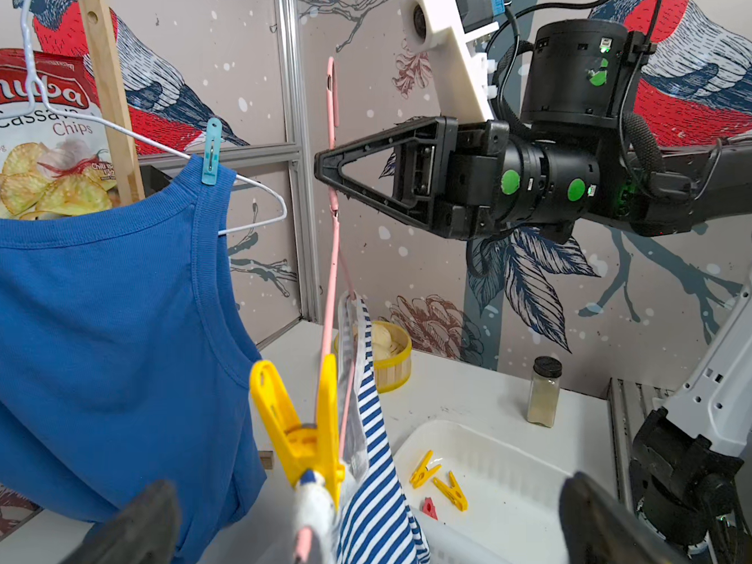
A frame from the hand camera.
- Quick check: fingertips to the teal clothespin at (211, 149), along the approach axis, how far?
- 30.0 cm.
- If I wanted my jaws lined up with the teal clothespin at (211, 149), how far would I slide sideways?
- Left 13.9 cm.
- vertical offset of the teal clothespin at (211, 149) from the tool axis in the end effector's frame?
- Up 2.9 cm.
